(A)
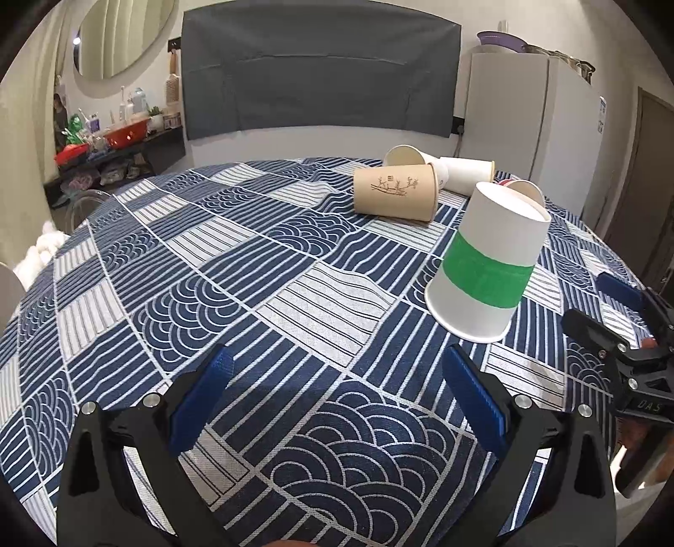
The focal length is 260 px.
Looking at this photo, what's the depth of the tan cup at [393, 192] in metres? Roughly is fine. 0.25
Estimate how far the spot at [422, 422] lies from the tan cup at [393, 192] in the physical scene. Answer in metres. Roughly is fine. 0.21
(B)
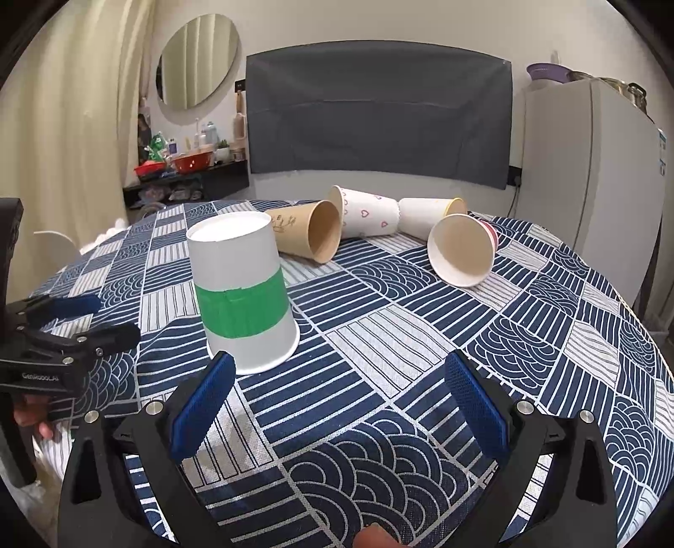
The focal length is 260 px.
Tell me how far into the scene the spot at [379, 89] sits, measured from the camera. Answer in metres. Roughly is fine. 0.80
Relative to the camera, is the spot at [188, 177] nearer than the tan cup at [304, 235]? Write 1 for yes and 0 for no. 0
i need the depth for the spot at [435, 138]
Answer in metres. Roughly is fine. 0.85
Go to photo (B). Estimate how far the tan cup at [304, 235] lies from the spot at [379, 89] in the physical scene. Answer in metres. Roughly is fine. 0.91
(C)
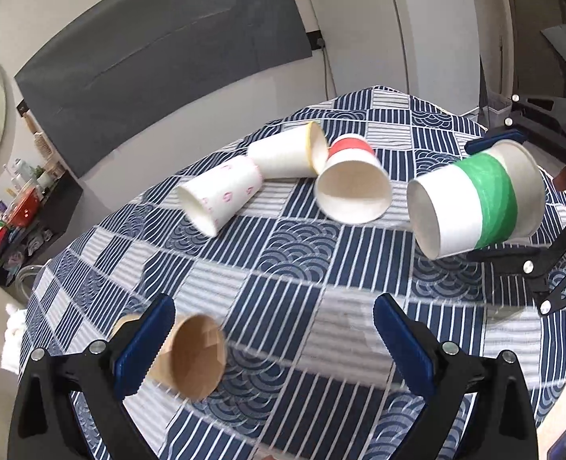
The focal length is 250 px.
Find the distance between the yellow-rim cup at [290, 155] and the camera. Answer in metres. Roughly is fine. 0.27
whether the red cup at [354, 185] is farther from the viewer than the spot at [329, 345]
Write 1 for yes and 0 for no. 1
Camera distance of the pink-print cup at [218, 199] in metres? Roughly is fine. 0.25
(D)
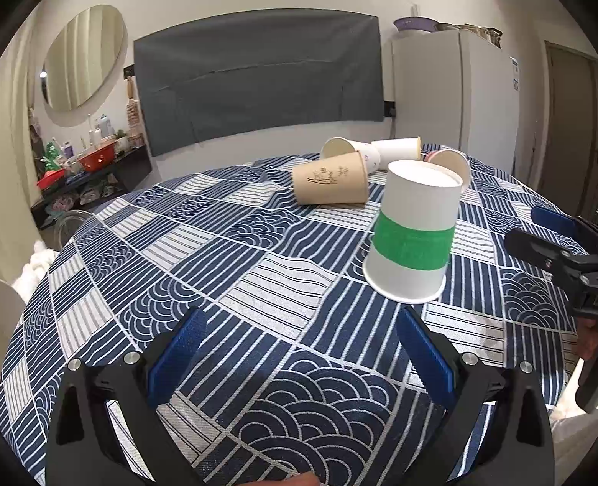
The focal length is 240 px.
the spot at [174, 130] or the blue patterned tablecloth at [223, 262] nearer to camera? blue patterned tablecloth at [223, 262]
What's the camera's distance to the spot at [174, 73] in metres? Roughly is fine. 0.70
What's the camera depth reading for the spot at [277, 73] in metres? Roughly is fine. 0.81
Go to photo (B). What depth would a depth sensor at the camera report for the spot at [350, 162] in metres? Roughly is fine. 0.98
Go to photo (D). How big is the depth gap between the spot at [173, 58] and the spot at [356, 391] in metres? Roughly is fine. 0.55
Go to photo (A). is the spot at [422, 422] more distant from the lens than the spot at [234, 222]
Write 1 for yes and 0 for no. 0
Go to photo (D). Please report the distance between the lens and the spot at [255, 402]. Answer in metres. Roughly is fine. 0.11
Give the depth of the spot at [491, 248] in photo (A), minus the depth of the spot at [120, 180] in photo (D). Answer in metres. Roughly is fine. -0.53
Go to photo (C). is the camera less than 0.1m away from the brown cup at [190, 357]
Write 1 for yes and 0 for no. 0
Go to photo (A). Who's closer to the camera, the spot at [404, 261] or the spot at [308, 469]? spot at [308, 469]
